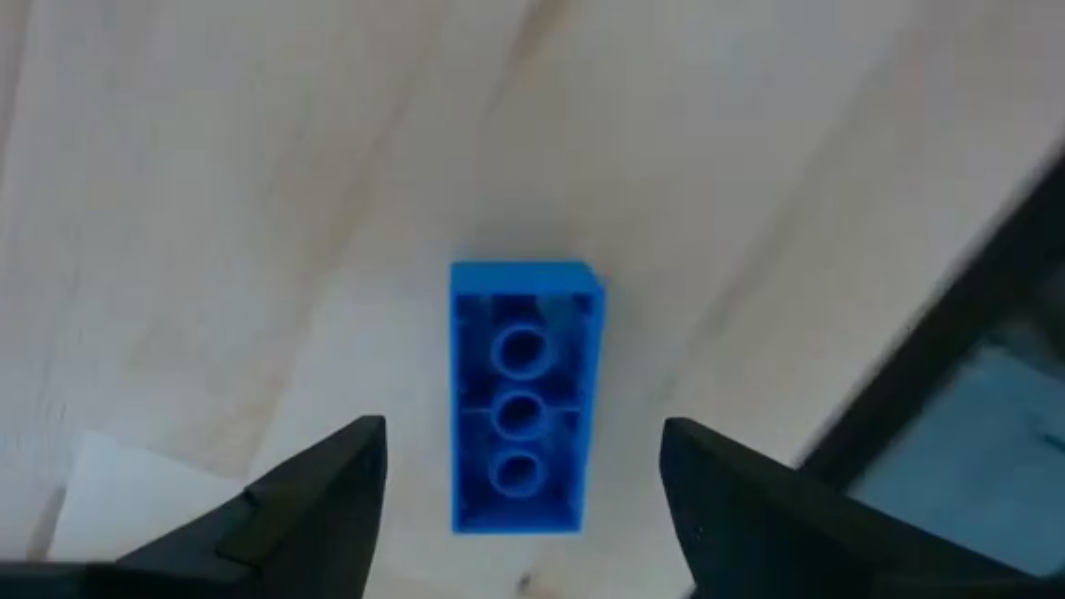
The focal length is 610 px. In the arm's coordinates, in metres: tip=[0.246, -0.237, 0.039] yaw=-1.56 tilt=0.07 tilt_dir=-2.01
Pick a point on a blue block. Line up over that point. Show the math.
Blue block: at (526, 306)
Spot straight below the gripper: (516, 374)
Gap right in the picture ≈ 0.002 m
Gap up in the picture ≈ 0.015 m
Picture right, in the arm's axes = (cos(yaw), sin(yaw)) = (cos(-1.56), sin(-1.56)) = (0.011, -1.000)
Picture up, in the arm's axes = (-sin(yaw), cos(yaw)) = (1.000, 0.011)
Move = gap right · picture right + gap up · picture up = 0.002 · (0.011, -1.000) + 0.015 · (1.000, 0.011) = (0.015, -0.002) m
Target = tip + move = (0.246, -0.237) + (0.015, -0.002) = (0.261, -0.239) m
Distance to move = √(0.015² + (-0.002)²) = 0.015 m
Already lined up (within 0.02 m)? 0.015 < 0.02, so yes
